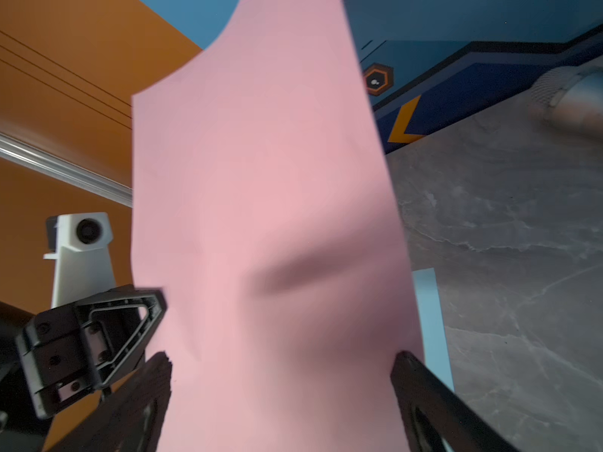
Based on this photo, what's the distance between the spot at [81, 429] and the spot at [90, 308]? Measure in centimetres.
18.4 cm

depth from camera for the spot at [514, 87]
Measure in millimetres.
322 mm

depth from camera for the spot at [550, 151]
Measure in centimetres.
27.1 cm

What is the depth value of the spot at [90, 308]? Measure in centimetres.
19.6 cm

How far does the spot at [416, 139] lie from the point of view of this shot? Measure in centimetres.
41.9 cm

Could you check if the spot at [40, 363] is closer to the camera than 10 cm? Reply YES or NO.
NO

